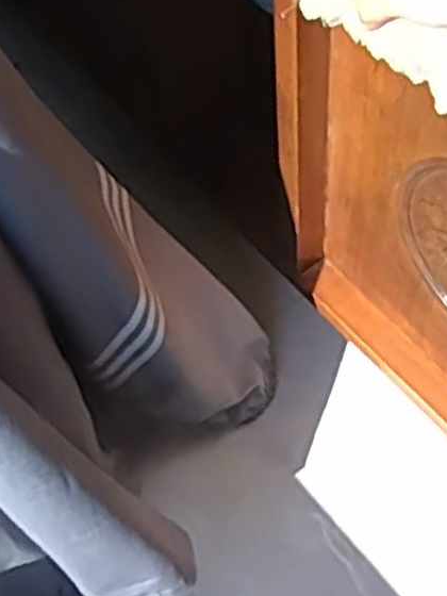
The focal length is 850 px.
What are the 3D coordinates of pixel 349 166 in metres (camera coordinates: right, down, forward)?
(0.106, -0.111, 0.702)

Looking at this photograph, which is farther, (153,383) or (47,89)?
(47,89)

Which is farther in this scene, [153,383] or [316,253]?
[316,253]

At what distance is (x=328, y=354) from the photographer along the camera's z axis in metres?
0.950

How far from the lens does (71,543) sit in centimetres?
58.4

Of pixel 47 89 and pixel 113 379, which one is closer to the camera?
pixel 113 379

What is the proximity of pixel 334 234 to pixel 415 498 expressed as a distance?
28.6 cm

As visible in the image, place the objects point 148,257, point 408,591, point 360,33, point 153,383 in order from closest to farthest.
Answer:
point 360,33 → point 148,257 → point 153,383 → point 408,591

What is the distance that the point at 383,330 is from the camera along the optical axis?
2.706 feet

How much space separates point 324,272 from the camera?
0.864 metres

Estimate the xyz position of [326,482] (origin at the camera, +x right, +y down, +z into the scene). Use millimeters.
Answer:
(108, 192, 890)

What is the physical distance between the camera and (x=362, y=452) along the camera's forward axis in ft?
2.937

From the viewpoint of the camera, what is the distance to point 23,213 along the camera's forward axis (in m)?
0.491

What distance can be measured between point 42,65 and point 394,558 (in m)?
0.758

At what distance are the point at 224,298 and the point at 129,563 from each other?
0.271 m

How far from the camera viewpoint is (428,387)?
795 millimetres

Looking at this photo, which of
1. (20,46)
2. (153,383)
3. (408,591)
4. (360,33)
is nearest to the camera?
(360,33)

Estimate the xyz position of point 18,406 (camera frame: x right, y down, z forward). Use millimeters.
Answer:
(-116, 61, 506)

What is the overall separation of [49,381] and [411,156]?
12.05 inches

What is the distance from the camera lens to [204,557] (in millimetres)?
863

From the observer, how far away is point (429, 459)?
2.862 feet

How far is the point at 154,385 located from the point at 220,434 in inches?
8.37

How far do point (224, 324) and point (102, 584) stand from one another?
0.861 ft
